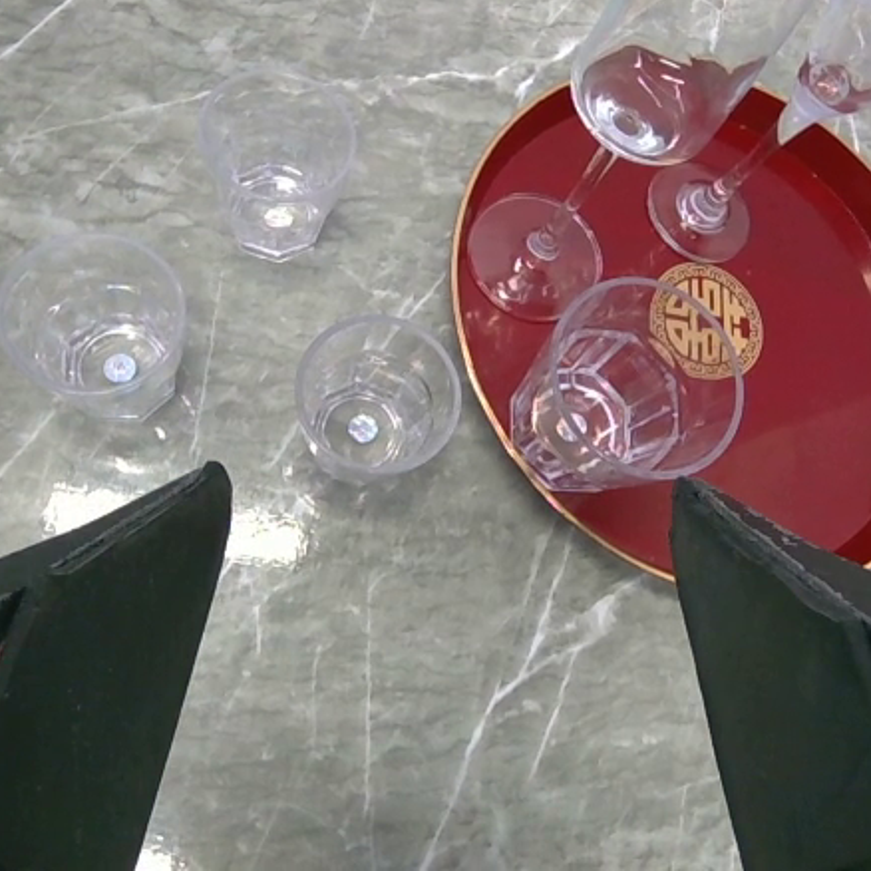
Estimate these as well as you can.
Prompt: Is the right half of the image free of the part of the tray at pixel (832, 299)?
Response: no

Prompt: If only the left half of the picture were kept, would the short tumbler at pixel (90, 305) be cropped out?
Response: no

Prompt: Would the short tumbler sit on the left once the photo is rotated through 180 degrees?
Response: no

